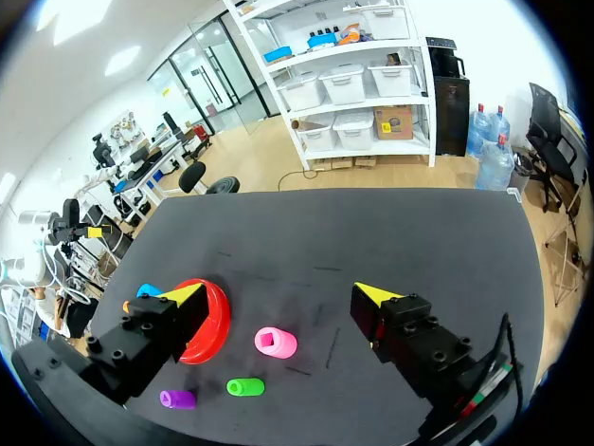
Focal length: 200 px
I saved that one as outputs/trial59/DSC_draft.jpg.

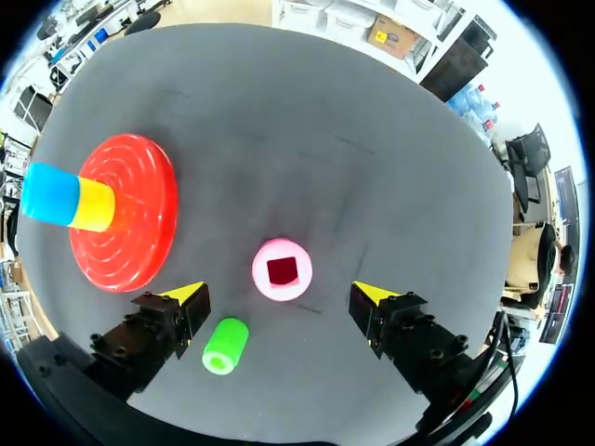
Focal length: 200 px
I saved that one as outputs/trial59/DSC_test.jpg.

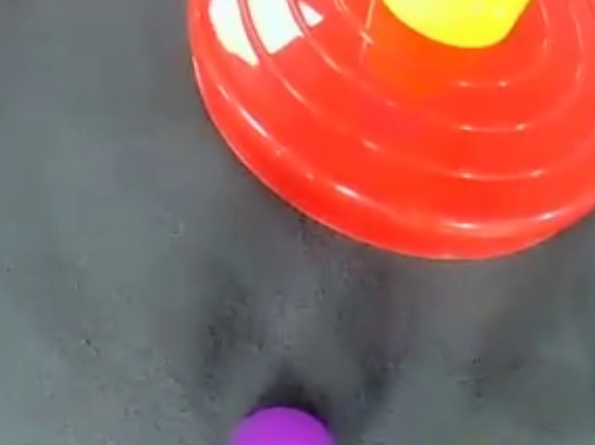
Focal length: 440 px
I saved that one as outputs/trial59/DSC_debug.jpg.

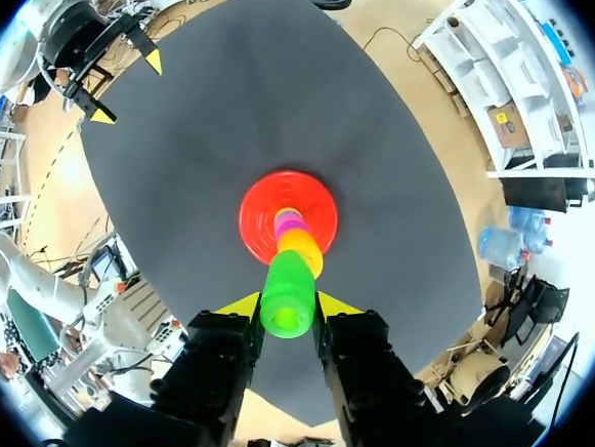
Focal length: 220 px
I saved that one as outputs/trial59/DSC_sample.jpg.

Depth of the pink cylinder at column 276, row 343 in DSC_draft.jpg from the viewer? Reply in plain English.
7.9 inches from the camera.

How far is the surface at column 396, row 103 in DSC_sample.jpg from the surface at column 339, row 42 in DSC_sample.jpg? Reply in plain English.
About 7.3 inches apart.

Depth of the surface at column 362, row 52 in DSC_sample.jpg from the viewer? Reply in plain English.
It's about 13.5 inches away.

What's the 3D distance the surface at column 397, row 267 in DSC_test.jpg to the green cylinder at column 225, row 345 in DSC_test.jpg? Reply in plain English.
Close to 6.5 inches.

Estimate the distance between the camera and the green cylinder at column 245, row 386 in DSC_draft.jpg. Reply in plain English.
Maybe 6.9 inches.

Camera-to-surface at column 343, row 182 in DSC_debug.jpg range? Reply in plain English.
I'd estimate 4.6 inches.

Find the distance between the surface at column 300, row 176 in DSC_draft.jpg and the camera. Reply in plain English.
I'd estimate 70.8 inches.

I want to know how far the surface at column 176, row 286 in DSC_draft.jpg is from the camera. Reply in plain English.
About 15.2 inches from the camera.

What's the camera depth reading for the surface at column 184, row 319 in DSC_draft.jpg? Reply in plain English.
Its depth is about 2.8 inches.

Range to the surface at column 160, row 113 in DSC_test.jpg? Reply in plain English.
About 6.9 inches.

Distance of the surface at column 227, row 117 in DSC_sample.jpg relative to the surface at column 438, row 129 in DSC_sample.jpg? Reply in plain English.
Around 53.6 inches.

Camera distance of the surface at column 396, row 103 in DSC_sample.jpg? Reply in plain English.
Depth: 14.4 inches.

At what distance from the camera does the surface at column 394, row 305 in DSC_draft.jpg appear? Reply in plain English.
Roughly 2.8 inches.

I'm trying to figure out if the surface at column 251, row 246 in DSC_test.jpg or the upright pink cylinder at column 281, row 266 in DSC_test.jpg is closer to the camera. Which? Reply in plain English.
The upright pink cylinder at column 281, row 266 in DSC_test.jpg is closer to the camera.

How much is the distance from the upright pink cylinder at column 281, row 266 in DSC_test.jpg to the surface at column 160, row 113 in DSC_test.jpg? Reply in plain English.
They're about 8.7 inches apart.

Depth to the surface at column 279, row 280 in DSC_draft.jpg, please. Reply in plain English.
I'd estimate 12.6 inches.

